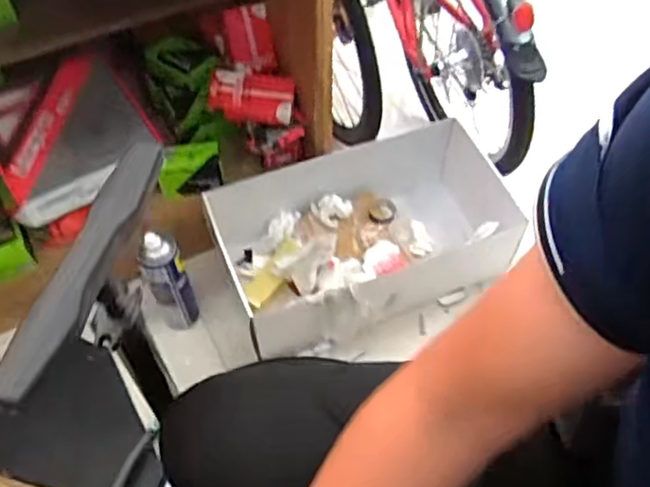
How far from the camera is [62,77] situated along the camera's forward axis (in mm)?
1154

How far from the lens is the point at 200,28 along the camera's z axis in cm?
121.4

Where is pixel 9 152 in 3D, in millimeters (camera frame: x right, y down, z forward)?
(-523, -151, 1084)

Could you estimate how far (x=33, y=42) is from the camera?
107.7 cm

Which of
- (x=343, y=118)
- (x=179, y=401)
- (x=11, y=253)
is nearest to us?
(x=179, y=401)

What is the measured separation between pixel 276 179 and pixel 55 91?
412mm

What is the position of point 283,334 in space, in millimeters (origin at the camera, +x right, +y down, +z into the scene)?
(-68, 153, 1075)

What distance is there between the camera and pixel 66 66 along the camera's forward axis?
44.92 inches

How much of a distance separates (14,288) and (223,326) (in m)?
0.36

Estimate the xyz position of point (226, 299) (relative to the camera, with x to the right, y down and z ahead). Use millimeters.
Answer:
(-188, 106, 1228)

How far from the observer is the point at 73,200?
42.78 inches

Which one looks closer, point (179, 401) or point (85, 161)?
point (179, 401)

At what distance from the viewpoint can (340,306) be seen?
1028 millimetres

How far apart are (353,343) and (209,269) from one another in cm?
31.8

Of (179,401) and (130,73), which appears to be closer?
(179,401)

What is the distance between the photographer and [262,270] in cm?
122.1

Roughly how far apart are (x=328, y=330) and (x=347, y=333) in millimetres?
33

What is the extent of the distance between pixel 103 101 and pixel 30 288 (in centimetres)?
35.2

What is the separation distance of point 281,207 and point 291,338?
0.28 meters

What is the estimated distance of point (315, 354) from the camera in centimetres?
112.1

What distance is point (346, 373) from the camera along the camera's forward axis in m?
0.57

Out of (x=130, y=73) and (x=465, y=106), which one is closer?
(x=130, y=73)

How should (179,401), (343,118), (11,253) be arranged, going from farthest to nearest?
(343,118)
(11,253)
(179,401)
